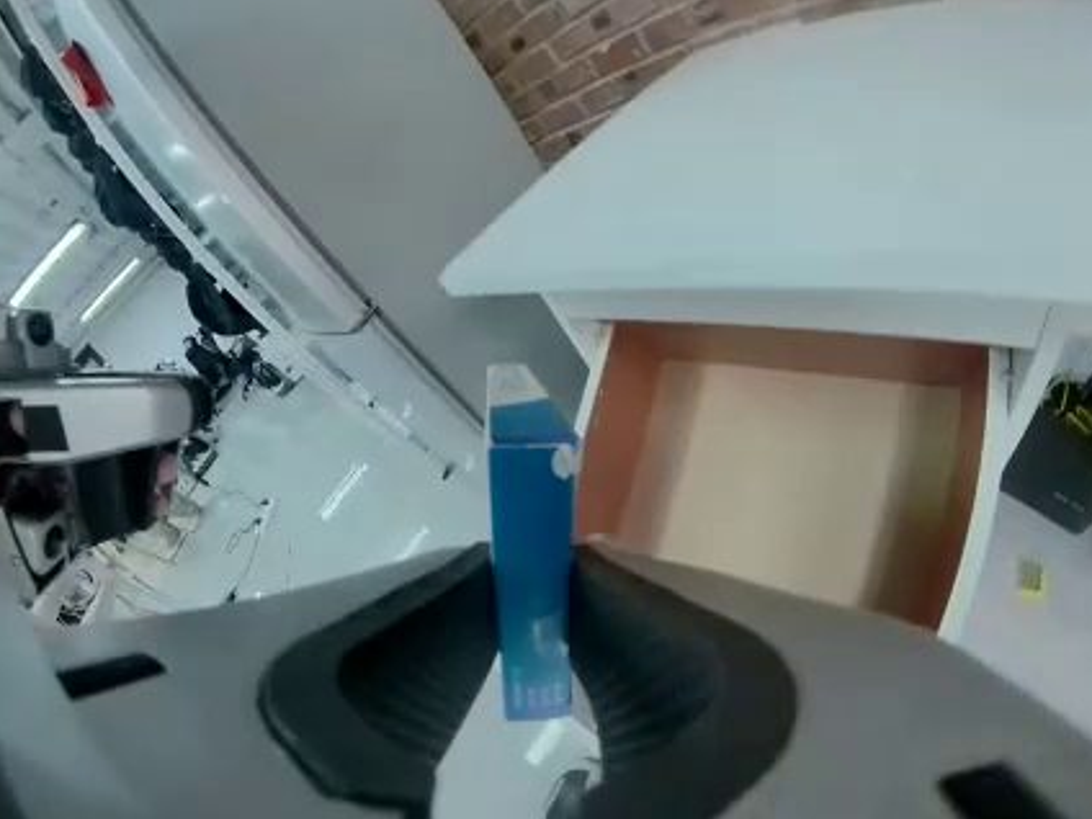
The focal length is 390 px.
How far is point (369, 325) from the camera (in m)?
0.584
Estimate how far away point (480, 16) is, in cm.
64.1
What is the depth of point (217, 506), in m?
2.438
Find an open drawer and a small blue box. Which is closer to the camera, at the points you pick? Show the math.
Open drawer: pixel (809, 480), depth ~ 26.5 cm
Small blue box: pixel (529, 470), depth ~ 9.1 cm
Depths: 9.1 < 26.5
Answer: small blue box
